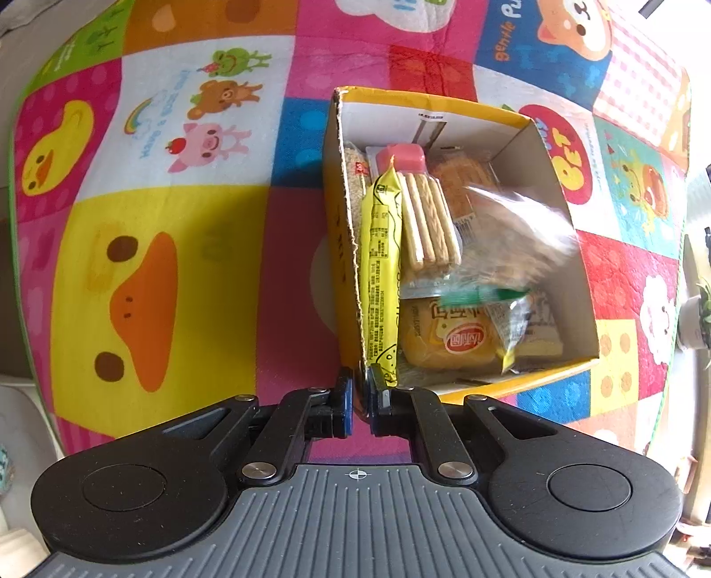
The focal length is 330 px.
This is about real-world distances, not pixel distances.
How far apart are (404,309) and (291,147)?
0.157m

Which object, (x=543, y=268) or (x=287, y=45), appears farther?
(x=287, y=45)

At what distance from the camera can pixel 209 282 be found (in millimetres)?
210

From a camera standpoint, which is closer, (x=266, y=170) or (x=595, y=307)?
(x=266, y=170)

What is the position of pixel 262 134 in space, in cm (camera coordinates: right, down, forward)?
(-8.0, -13.3, 24.2)

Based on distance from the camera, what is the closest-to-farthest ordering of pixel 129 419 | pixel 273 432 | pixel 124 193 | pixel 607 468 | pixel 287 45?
pixel 607 468
pixel 273 432
pixel 129 419
pixel 124 193
pixel 287 45

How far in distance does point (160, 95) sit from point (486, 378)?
0.373 meters

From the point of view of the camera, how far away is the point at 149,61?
0.232 meters

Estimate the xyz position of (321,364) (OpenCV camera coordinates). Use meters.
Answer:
(-0.025, 0.044, 0.213)

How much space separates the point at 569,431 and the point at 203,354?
0.671ft

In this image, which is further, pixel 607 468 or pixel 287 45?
pixel 287 45

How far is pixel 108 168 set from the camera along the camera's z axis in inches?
8.70

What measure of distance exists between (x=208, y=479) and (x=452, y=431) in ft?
0.188

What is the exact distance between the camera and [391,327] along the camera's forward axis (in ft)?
0.553

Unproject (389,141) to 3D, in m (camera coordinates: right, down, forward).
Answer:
(0.021, -0.111, 0.219)

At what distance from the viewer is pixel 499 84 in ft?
0.987

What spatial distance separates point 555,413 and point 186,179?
1.194ft

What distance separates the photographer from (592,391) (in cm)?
25.4

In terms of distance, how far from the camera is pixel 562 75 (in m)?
0.288

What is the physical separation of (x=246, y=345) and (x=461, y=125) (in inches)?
8.41

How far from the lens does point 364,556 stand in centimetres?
3.9

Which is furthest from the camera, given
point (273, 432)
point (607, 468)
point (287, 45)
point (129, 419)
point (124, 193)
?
point (287, 45)

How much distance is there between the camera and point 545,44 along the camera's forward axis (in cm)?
25.6
